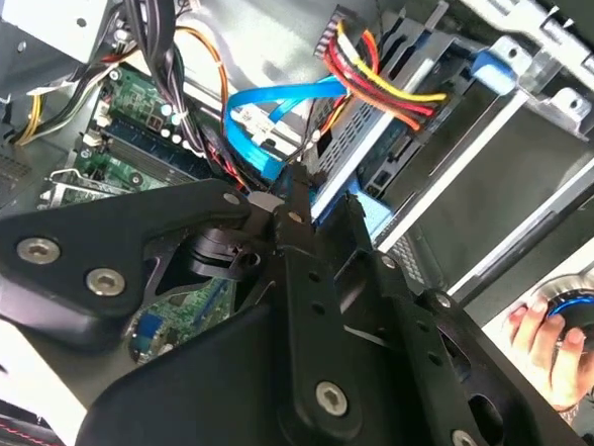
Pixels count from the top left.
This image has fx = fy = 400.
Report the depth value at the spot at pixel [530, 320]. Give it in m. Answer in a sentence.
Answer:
The distance from the camera to the spot at pixel [530, 320] is 0.41 m.
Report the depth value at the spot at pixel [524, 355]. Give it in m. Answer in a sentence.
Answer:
The distance from the camera to the spot at pixel [524, 355] is 0.41 m.
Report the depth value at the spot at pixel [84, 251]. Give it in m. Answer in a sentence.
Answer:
The distance from the camera to the spot at pixel [84, 251] is 0.07 m.
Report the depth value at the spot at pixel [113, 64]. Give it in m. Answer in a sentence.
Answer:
The distance from the camera to the spot at pixel [113, 64] is 0.27 m.
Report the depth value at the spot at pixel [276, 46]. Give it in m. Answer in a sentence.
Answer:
The distance from the camera to the spot at pixel [276, 46] is 0.30 m.
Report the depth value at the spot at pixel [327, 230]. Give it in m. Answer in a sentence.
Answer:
The distance from the camera to the spot at pixel [327, 230] is 0.15 m.
